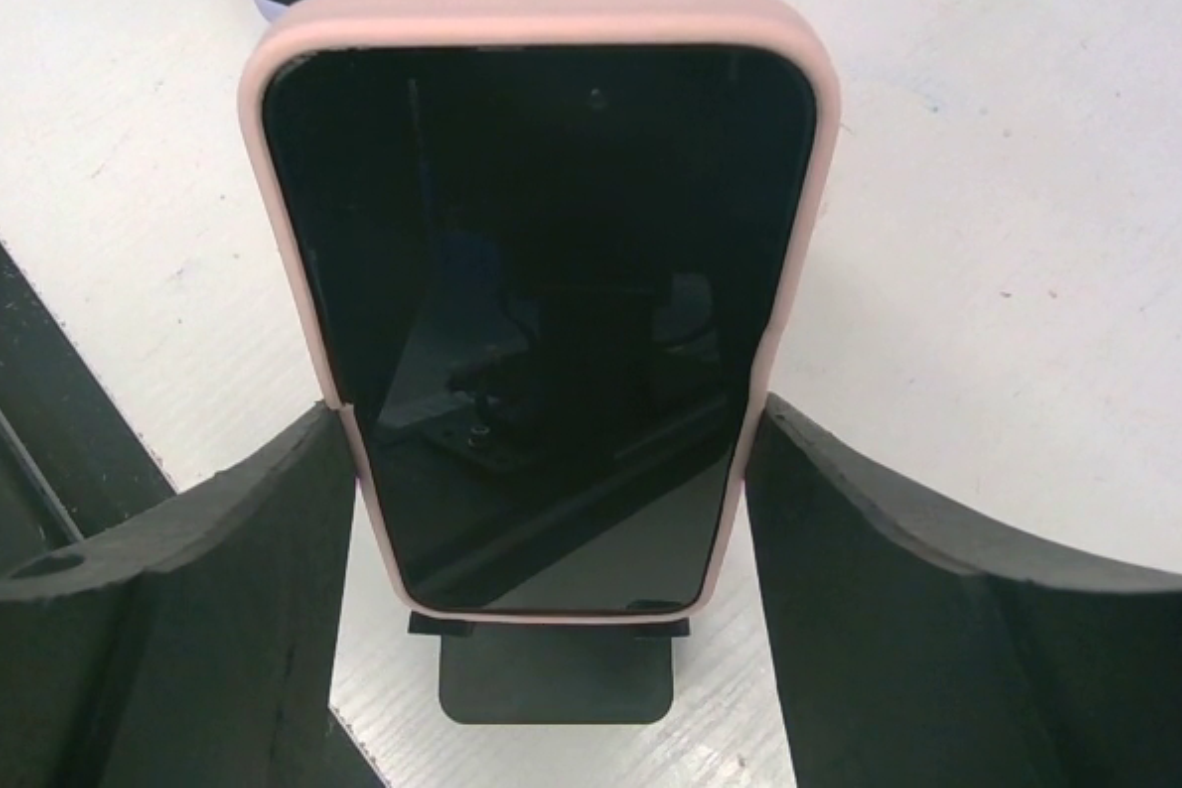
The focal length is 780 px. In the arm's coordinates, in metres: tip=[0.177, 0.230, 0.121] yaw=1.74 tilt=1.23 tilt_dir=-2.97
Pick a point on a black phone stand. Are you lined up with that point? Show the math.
Black phone stand: pixel (509, 673)
Going straight down, the gripper lands at: (555, 413)
Offset right in the picture ≈ -0.016 m
Offset up in the picture ≈ -0.054 m
Picture right, in the arm's axes = (cos(yaw), sin(yaw)) = (cos(1.74), sin(1.74)) = (-0.168, 0.986)
Picture up, in the arm's axes = (-sin(yaw), cos(yaw)) = (-0.986, -0.168)
Move = offset right × picture right + offset up × picture up = -0.016 × (-0.168, 0.986) + (-0.054) × (-0.986, -0.168) = (0.056, -0.007) m
Target = tip + move = (0.177, 0.230) + (0.056, -0.007) = (0.233, 0.223) m
Length of the move = √(0.056² + (-0.007)²) = 0.056 m
Lined up (within 0.02 m)? 0.056 ≥ 0.02, so no
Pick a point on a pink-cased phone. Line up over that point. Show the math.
Pink-cased phone: pixel (346, 18)
Going straight down, the gripper lands at: (555, 413)
Offset right in the picture ≈ -0.022 m
Offset up in the picture ≈ 0.029 m
Picture right, in the arm's axes = (cos(yaw), sin(yaw)) = (cos(1.74), sin(1.74)) = (-0.168, 0.986)
Picture up, in the arm's axes = (-sin(yaw), cos(yaw)) = (-0.986, -0.168)
Move = offset right × picture right + offset up × picture up = -0.022 × (-0.168, 0.986) + 0.029 × (-0.986, -0.168) = (-0.025, -0.027) m
Target = tip + move = (0.177, 0.230) + (-0.025, -0.027) = (0.152, 0.203) m
Length of the move = √((-0.025)² + (-0.027)²) = 0.037 m
Lined up before moving (within 0.02 m)? 0.037 ≥ 0.02, so no
